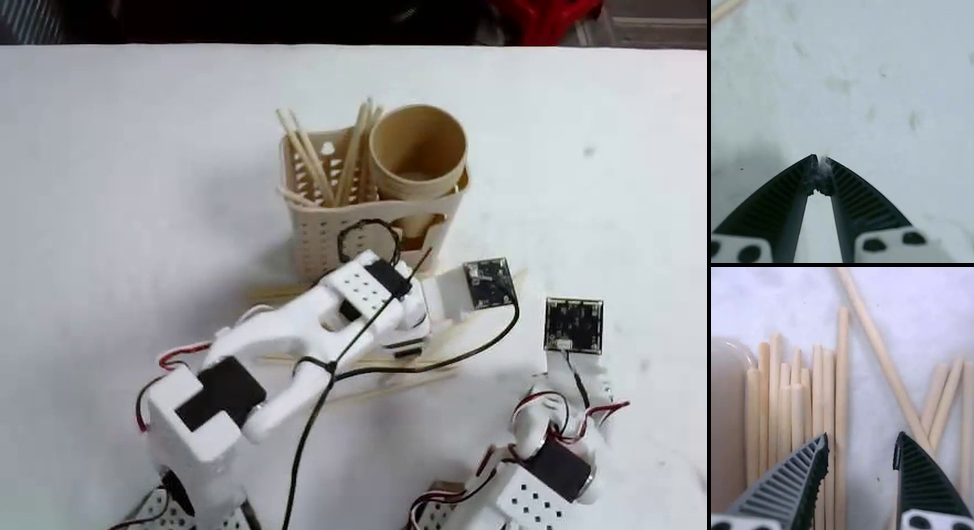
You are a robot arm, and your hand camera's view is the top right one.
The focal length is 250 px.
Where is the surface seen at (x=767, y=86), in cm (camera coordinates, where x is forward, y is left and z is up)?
(13.2, 4.1, 2.4)

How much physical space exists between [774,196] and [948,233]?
0.118m

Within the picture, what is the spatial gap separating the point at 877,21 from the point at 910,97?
55mm

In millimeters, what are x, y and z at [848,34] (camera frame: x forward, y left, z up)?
(155, -4, 60)

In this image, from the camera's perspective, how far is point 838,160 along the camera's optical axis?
0.141 meters

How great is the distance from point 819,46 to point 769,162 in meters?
0.073

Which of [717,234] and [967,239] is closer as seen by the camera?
[717,234]

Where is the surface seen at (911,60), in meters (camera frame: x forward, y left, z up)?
(0.171, -0.046, 0.048)

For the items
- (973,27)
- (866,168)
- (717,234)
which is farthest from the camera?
(973,27)

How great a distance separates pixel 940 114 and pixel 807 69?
95 millimetres

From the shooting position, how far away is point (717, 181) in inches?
4.59

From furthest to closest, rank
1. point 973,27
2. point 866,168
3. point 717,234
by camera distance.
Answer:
point 973,27
point 866,168
point 717,234

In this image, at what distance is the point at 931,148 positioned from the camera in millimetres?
166

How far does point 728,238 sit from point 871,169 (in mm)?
89

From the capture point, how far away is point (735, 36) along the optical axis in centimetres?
12.9

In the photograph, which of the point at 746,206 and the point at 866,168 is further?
the point at 866,168

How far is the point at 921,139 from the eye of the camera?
16.4 centimetres

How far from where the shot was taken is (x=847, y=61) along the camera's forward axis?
0.152 m

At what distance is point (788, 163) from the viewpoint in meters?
0.130

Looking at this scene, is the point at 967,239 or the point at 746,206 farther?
the point at 967,239

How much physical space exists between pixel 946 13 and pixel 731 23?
5.99 inches

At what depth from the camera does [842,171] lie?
0.117 meters

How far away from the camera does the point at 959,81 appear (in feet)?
0.603
